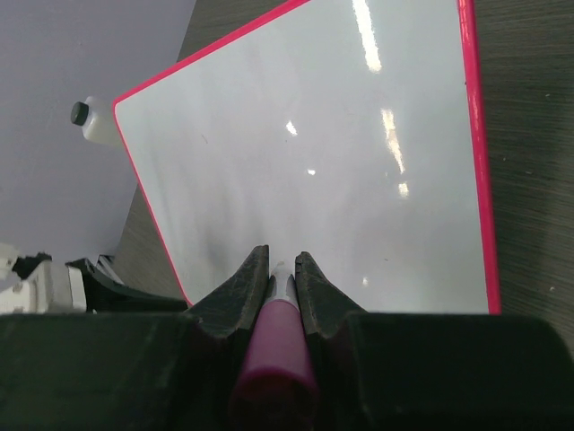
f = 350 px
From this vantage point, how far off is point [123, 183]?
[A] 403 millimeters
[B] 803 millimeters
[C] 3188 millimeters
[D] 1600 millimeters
B
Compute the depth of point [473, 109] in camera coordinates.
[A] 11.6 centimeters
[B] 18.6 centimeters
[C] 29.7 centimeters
B
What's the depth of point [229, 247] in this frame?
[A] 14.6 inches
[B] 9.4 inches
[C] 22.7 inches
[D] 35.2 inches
A
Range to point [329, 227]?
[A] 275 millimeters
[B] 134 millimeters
A
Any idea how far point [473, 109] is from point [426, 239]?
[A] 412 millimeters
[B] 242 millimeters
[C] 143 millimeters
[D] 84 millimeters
D
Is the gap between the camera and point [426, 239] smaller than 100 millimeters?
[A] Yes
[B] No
B
